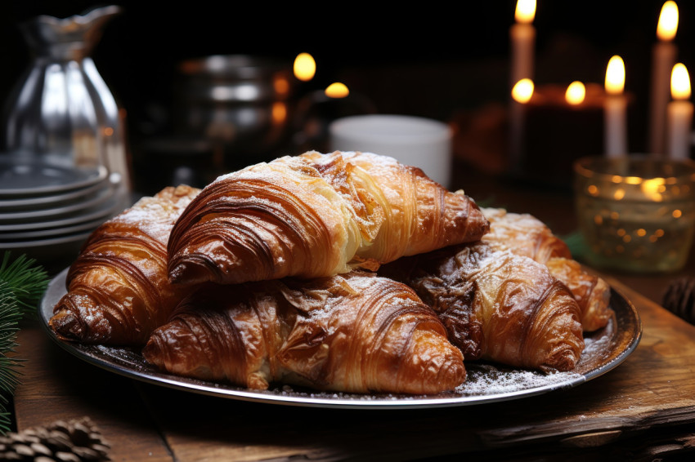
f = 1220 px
Prompt: Compare the depth of the golden baked croissant seen at 309,336 and the lit candle seen at 615,109. Which is farther? Format: JSON
Response: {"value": "lit candle"}

Prompt: Which sits closer to the camera, the white ceramic mug seen at 397,140 or the metal serving plate seen at 465,395, in this frame? Format: JSON
Response: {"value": "metal serving plate"}

Prompt: Depth of the stack of croissants seen at 331,282 from the viewer in centimeters? Format: JSON
Response: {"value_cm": 61.4}

